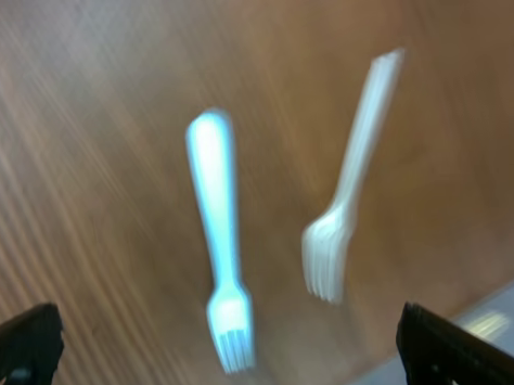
Distance from the jaw tips to the white fork handle at <210, 130> along the approach axis in centimetres? Number only.
Answer:
13.4
Work out how far left or right the white fork handle at <210, 130> is from the claw. In centimetres, please. Number only. Count right as positive.
Answer:
-1.2
